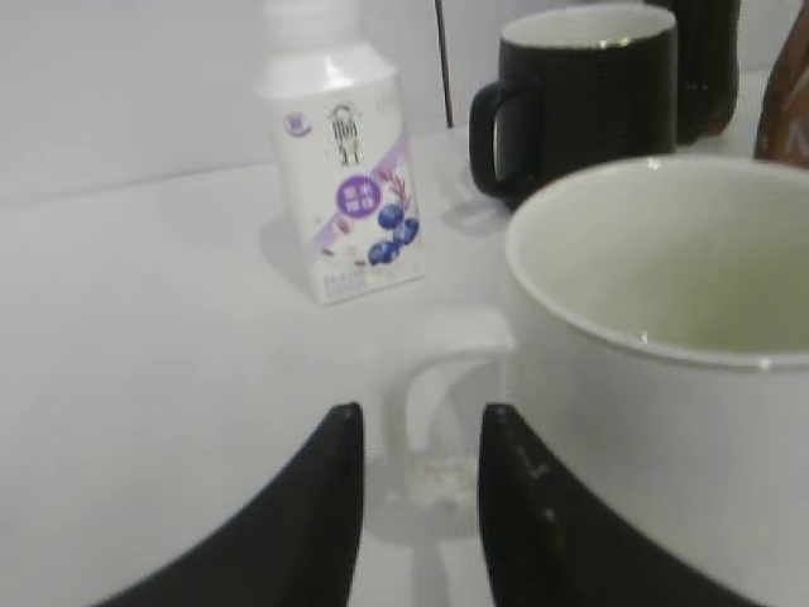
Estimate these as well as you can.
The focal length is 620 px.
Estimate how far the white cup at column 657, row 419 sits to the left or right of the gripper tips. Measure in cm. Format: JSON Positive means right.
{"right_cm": 4.0}
